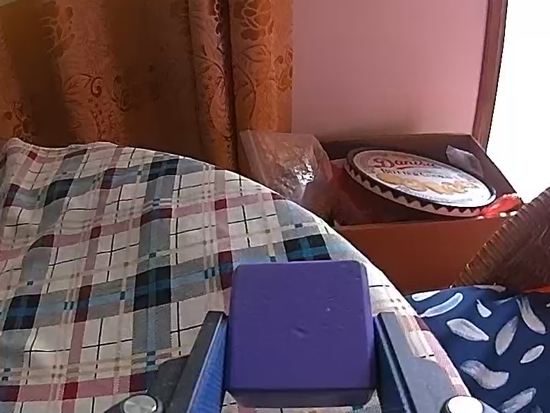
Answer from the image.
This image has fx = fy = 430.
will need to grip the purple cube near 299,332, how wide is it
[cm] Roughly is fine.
About 4 cm.
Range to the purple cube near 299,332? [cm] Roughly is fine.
About 11 cm.
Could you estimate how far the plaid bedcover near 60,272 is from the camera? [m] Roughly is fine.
About 0.22 m.
